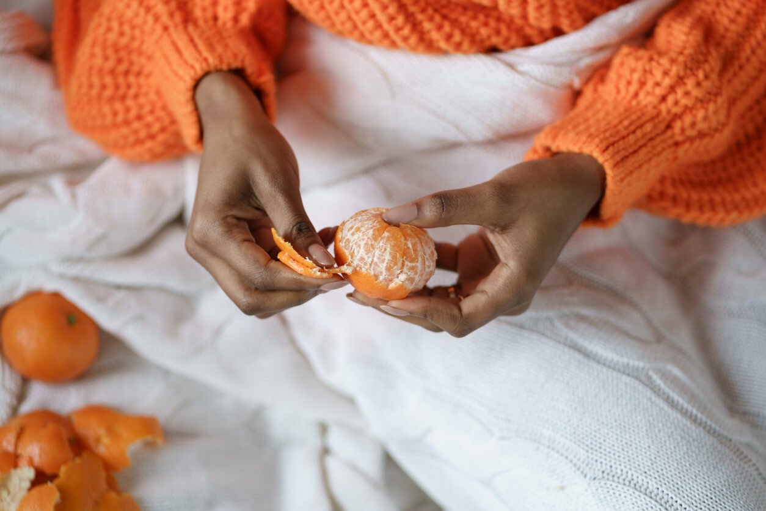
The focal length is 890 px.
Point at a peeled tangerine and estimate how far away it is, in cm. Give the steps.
Position in the image: (373, 257)
Edge pixels: (280, 252), (434, 260)
Apparent size = √((434 - 280)² + (260 - 252)²) = 154 px
Real size ≈ 8.6 cm
Distance = focal length · real size / apparent size = 890 · 8.6 / 154 = 49.7 cm
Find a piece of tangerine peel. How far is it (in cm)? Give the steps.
Position in the image: (114, 433)
Edge pixels: (74, 426), (164, 441)
Apparent size = √((164 - 74)² + (441 - 426)²) = 91 px
Real size ≈ 6.0 cm
Distance = focal length · real size / apparent size = 890 · 6.0 / 91 = 58.7 cm
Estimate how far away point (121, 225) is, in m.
0.635
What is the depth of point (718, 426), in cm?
54.1
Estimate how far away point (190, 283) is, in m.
0.651
